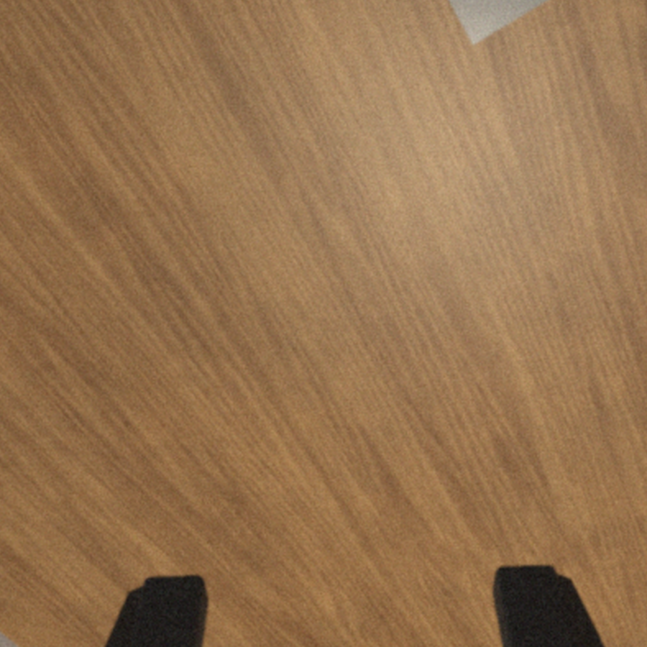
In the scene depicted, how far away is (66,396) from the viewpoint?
0.49 metres

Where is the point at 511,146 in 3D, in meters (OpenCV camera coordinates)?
(0.093, -0.088, 0.386)

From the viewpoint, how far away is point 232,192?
40.4 cm

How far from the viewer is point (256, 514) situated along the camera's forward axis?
555mm

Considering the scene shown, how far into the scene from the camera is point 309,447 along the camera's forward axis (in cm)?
51.5

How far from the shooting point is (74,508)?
553 millimetres

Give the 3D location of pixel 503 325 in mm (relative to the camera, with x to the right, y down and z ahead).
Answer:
(104, 1, 453)

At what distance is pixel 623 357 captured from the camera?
1.529 ft

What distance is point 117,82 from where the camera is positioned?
0.37 meters

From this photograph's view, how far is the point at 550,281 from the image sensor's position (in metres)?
0.43

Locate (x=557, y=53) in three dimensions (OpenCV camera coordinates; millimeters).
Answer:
(108, -125, 357)

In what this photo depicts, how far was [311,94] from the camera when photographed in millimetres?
371
